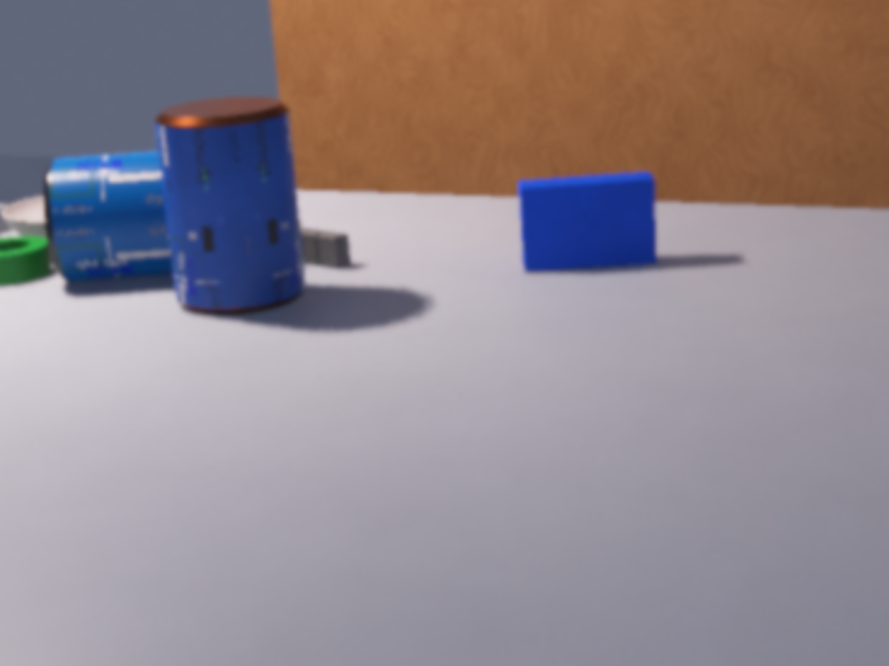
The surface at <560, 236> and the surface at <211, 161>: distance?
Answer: 0.21 m.
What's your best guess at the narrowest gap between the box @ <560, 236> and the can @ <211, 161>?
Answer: 0.13 m.
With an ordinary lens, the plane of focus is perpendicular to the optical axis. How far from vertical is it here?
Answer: 16°.
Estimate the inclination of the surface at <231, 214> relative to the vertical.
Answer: 0°.
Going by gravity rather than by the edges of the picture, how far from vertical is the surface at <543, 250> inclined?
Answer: 0°.
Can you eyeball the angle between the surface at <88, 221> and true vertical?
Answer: 9°.
